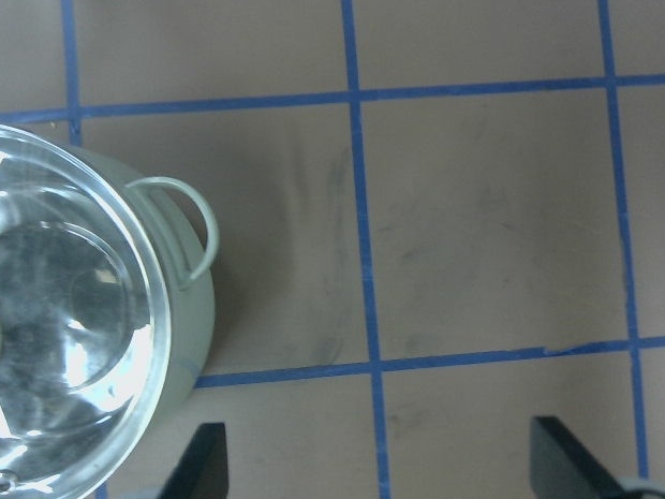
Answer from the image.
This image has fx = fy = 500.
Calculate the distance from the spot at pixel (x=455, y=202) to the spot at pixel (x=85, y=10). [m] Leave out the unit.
0.359
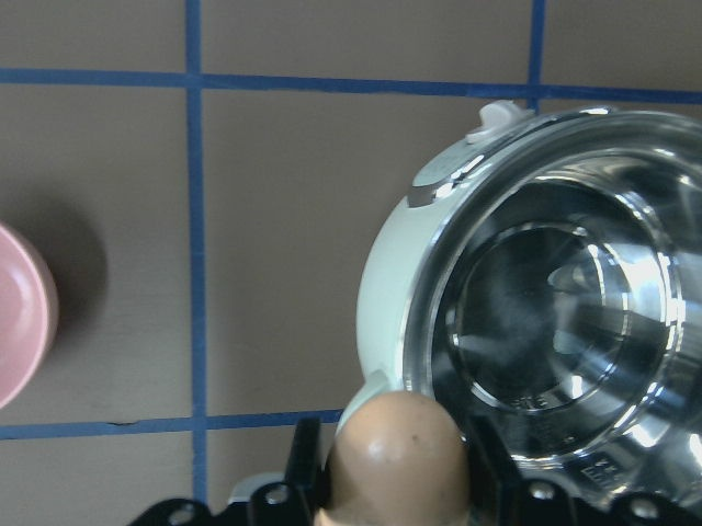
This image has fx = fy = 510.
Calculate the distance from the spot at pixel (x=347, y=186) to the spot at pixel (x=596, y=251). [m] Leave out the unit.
0.179
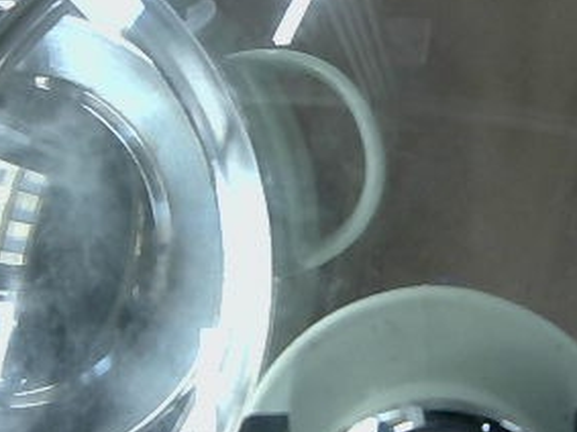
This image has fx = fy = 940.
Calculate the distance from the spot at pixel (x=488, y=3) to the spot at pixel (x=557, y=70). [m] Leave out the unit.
0.043
